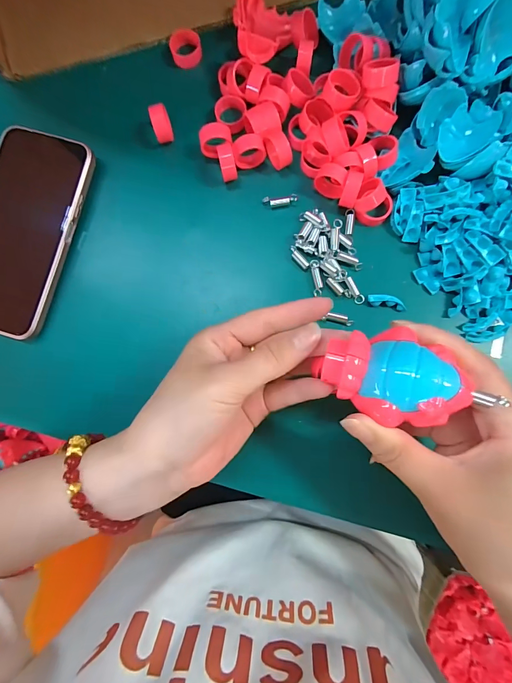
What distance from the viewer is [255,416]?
0.208 m

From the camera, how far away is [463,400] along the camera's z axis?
150mm

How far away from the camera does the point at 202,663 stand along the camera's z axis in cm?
18.4

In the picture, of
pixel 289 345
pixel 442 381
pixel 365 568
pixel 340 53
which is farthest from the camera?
pixel 365 568

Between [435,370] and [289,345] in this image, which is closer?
[435,370]

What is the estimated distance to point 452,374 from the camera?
149 mm

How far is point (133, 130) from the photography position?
270 mm

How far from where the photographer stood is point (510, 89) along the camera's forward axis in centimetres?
25.0

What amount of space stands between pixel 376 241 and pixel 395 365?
0.465 feet

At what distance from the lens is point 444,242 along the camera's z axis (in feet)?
0.785

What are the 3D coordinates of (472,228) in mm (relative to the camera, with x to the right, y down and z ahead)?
(157, -82, 236)

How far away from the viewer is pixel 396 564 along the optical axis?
34.5cm

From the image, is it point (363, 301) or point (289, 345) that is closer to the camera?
point (289, 345)

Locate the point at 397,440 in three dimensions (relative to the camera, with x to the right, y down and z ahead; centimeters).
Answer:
(6.9, 4.8, 15.7)

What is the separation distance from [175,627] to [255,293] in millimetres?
241

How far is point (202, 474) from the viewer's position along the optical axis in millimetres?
187

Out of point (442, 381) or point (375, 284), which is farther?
point (375, 284)

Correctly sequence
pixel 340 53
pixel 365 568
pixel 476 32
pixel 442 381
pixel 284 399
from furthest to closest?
pixel 365 568, pixel 340 53, pixel 476 32, pixel 284 399, pixel 442 381

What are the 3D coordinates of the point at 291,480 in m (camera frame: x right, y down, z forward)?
(0.026, 0.102, 0.238)

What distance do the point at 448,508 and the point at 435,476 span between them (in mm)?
18

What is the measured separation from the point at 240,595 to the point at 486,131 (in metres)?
0.380

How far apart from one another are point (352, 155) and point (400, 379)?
18.1 centimetres

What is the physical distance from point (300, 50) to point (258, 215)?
12.5cm
